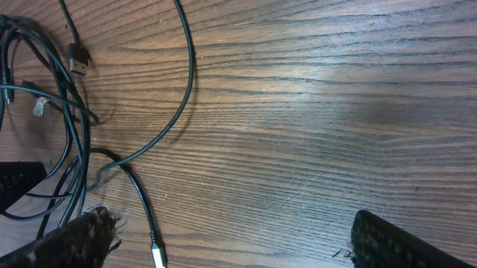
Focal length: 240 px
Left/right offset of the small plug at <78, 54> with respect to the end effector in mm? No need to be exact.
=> 142 millimeters left
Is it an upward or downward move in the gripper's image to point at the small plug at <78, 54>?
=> up
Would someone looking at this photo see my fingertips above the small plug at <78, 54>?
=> no
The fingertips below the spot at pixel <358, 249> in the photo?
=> no
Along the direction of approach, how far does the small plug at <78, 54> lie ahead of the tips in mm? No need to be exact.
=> 151 millimeters
